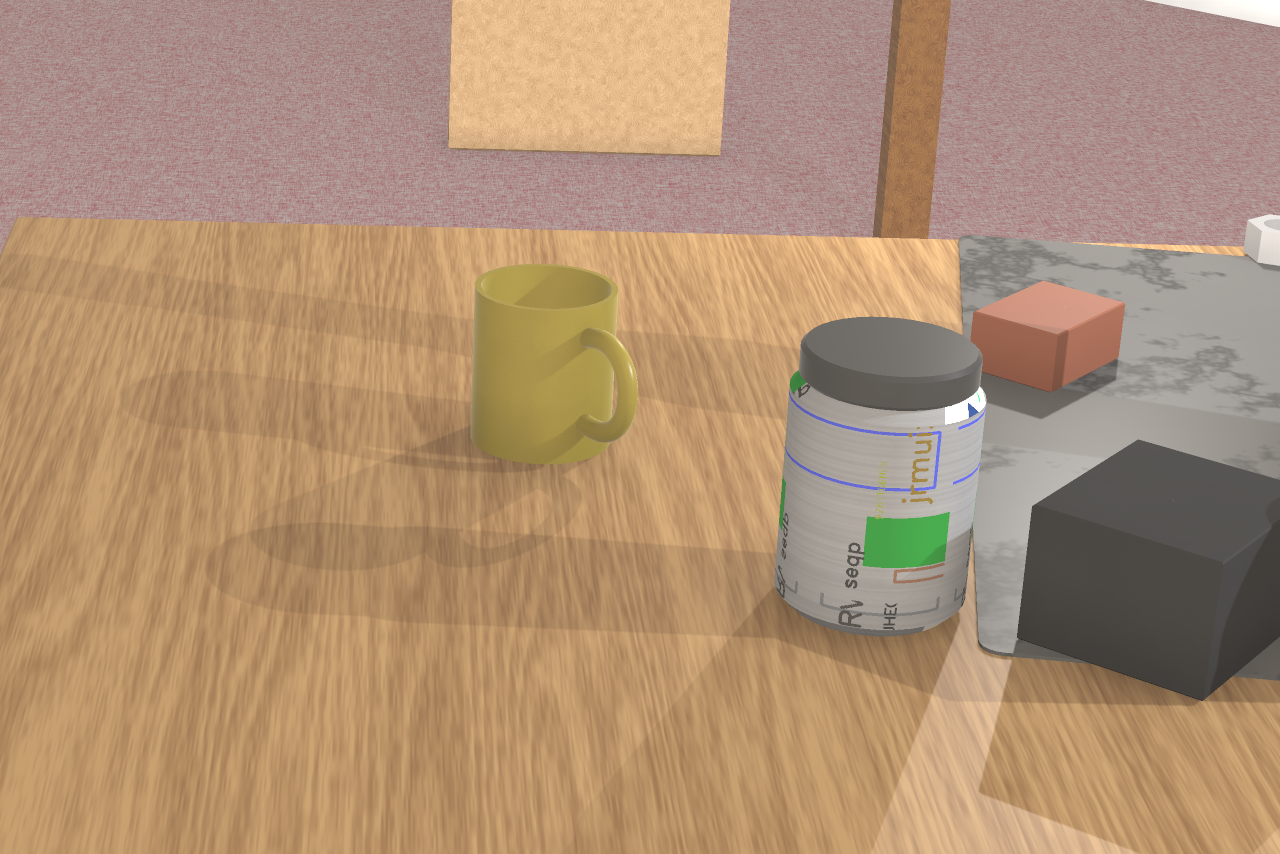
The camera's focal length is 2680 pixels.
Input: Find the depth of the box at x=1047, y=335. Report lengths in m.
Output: 1.40 meters
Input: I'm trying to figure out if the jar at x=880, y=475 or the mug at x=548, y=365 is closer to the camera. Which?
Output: the jar
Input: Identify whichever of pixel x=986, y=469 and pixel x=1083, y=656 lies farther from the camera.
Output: pixel x=986, y=469
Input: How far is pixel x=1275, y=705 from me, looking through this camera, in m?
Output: 1.09 meters
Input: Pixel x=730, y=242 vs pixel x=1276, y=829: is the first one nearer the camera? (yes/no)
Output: no
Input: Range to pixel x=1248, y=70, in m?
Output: 4.76 meters
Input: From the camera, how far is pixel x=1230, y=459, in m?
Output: 1.34 meters
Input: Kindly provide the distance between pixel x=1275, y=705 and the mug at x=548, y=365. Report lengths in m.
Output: 0.38 meters
